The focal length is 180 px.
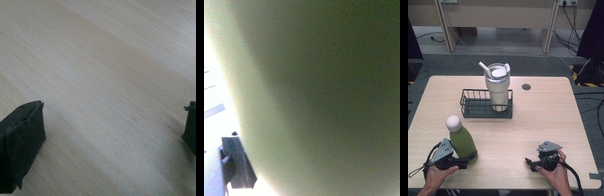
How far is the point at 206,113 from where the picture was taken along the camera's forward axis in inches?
9.49

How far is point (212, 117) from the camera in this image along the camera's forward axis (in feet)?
0.810

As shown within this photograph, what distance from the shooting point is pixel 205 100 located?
0.812 feet

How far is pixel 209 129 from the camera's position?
229 millimetres
